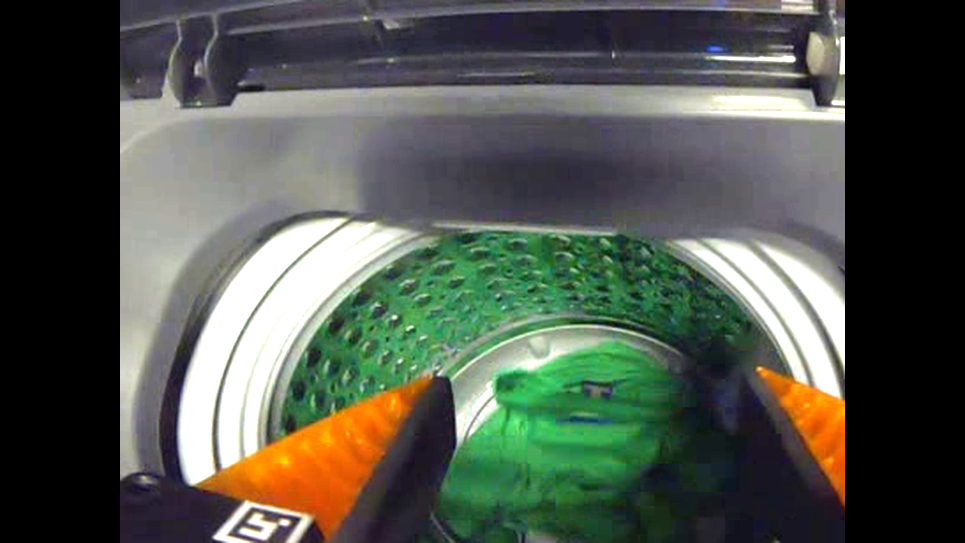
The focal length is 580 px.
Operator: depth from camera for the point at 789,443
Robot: roughly 4.3in
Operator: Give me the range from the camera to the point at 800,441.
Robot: roughly 4.3in
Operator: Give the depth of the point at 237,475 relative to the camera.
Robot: roughly 4.3in
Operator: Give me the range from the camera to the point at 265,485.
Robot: roughly 4.2in
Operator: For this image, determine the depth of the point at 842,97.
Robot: roughly 4.8in
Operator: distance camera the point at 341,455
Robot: roughly 4.8in
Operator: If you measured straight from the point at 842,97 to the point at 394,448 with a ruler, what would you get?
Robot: roughly 5.8in
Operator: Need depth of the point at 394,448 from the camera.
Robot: roughly 4.9in
